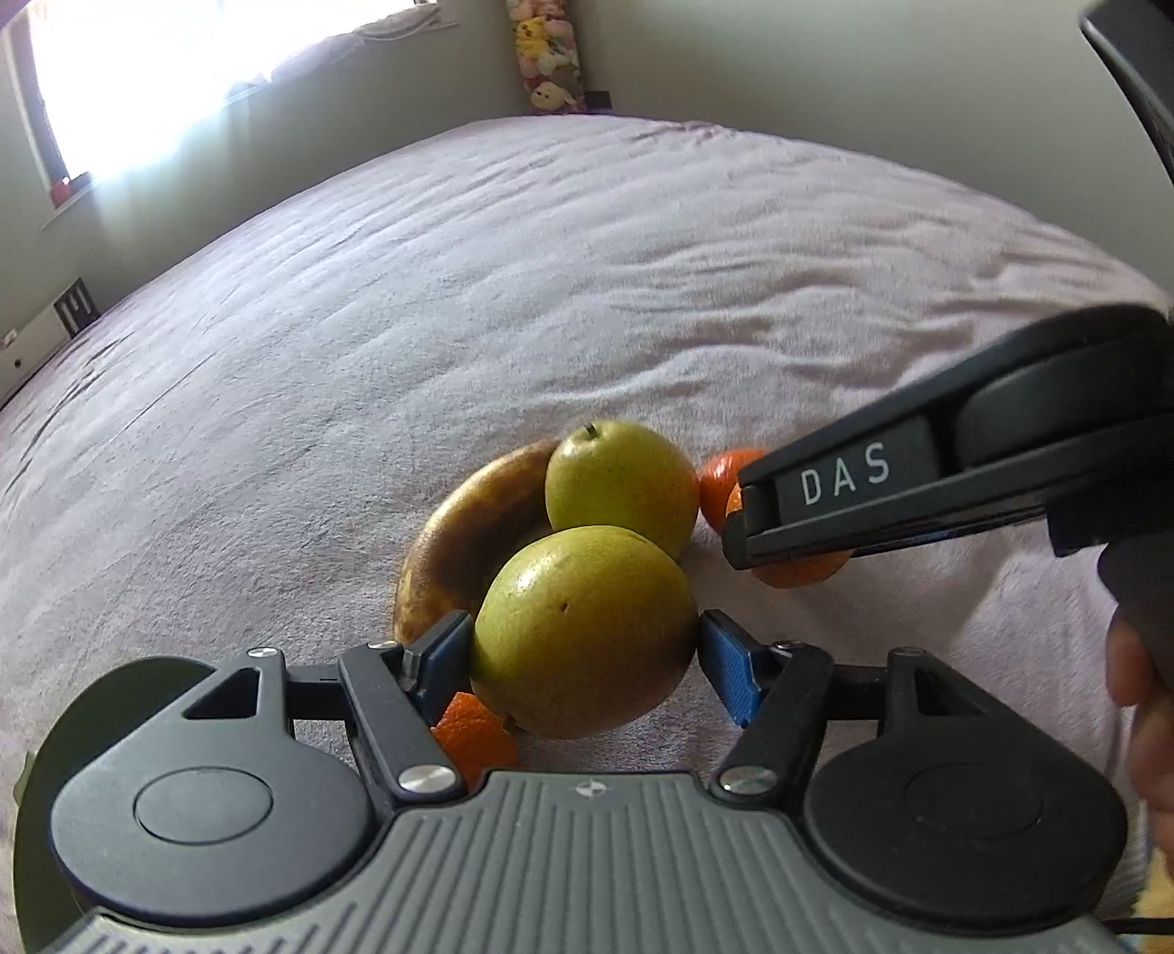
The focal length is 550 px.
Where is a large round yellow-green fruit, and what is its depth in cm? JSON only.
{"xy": [585, 637], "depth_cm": 12.1}
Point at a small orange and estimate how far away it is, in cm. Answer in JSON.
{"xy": [470, 733], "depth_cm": 17.0}
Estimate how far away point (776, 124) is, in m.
1.441
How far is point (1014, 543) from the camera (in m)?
0.209
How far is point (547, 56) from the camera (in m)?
1.769
